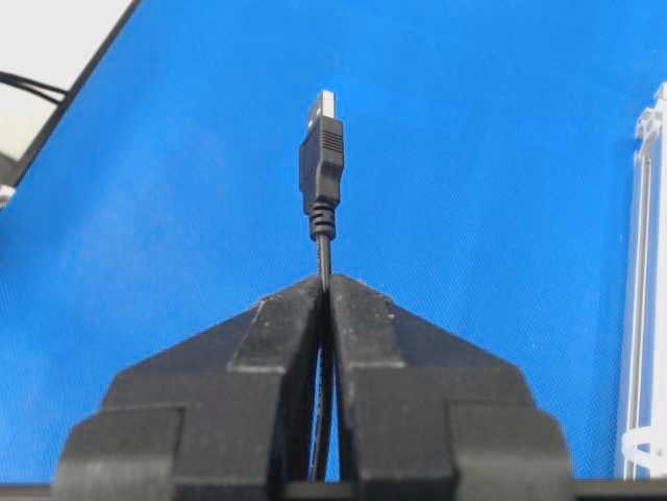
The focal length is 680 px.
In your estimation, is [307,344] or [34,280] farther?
[34,280]

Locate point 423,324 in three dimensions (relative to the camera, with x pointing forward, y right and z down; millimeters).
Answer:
(116, 16, 11)

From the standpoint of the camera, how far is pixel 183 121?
1.034ft

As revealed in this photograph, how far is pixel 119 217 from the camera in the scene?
0.290 metres

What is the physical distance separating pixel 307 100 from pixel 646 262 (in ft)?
0.543

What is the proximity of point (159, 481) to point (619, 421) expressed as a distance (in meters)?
0.217

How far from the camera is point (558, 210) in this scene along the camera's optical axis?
0.969 ft

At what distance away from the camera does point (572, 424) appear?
25.1cm

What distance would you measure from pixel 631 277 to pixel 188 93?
8.45 inches

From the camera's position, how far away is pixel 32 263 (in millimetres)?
279

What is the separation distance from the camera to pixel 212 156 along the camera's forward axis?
30.6cm

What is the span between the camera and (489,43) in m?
0.343

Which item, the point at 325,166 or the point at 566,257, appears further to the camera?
the point at 566,257

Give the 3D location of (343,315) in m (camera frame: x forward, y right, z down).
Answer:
(0.123, 0.003, 0.010)

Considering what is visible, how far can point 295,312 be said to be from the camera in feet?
0.407

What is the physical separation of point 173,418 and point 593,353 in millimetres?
221

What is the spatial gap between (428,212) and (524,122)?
0.070 metres

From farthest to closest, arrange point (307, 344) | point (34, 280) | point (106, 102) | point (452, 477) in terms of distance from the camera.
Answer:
1. point (106, 102)
2. point (34, 280)
3. point (307, 344)
4. point (452, 477)

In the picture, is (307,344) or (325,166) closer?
(307,344)

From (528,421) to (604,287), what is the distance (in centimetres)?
21.8

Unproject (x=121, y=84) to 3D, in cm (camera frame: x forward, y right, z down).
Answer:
(32.7, -10.0, -8.5)

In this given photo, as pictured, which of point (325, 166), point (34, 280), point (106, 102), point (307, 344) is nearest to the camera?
point (307, 344)

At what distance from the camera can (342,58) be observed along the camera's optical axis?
336 mm
